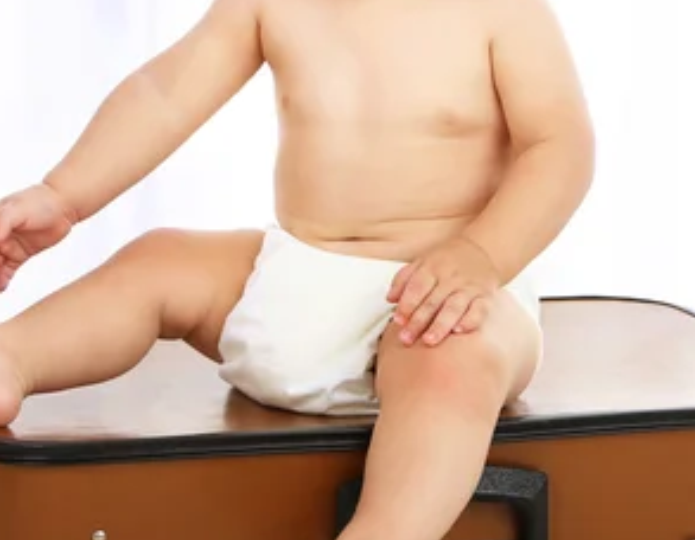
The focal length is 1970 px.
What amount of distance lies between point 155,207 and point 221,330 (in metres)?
0.72

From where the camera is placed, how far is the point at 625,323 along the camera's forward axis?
5.06 feet

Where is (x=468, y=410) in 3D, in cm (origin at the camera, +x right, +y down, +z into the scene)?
(7, 8, 119)

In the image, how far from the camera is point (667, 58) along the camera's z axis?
2.09m

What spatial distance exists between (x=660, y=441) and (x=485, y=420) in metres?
0.14

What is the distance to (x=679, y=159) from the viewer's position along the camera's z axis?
7.02 feet

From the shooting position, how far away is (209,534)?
1198 mm

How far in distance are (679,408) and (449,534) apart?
17 centimetres

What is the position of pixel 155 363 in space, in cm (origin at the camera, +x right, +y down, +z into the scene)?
(-14, 7, 143)

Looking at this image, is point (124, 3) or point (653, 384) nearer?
point (653, 384)

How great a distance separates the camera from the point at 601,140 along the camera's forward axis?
2105 millimetres

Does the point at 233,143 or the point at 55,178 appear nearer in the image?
the point at 55,178

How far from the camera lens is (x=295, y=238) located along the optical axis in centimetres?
134

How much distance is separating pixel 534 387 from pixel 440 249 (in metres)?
0.14

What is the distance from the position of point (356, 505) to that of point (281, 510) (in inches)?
1.9

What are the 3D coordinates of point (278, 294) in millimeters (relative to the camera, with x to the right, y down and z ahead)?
(-45, 16, 1299)

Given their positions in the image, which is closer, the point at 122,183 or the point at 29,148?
the point at 122,183

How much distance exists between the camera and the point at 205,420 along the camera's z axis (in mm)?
1257

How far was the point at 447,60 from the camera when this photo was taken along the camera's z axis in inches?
51.8

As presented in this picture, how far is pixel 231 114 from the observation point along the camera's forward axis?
6.76 feet

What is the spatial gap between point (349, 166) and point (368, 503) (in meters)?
0.27
